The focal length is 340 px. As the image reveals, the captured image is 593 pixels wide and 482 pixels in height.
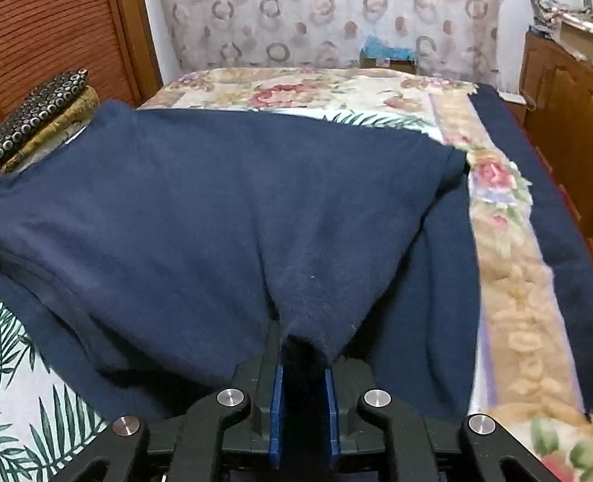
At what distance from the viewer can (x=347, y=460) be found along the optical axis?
0.197 ft

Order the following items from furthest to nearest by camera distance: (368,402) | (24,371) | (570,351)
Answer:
(570,351)
(24,371)
(368,402)

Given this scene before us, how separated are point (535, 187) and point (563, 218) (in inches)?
5.07

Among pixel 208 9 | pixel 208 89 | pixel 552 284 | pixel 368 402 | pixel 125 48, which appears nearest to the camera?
pixel 368 402

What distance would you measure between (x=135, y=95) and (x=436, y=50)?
1.719 metres

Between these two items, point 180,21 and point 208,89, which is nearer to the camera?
point 208,89

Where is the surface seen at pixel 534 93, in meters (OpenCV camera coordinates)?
(1.396, -0.881, 1.525)

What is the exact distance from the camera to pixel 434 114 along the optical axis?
43.91 inches

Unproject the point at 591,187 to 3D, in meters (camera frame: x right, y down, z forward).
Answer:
(1.230, -0.231, 1.027)

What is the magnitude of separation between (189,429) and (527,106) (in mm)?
2318

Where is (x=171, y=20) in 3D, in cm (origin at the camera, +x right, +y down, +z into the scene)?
(-88.1, -154.0, 191.9)

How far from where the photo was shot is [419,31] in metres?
1.703

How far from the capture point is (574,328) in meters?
0.388

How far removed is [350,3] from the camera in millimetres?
1689

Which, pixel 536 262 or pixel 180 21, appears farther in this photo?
pixel 180 21

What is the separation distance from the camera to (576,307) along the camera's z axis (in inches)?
16.16

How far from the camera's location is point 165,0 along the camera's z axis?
5.919 feet

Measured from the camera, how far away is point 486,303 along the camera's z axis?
44.0cm

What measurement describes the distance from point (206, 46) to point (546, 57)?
7.033 ft

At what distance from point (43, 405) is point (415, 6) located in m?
2.280

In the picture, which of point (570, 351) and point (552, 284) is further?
point (552, 284)

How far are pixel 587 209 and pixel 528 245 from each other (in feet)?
3.241

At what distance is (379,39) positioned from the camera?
1.811 meters
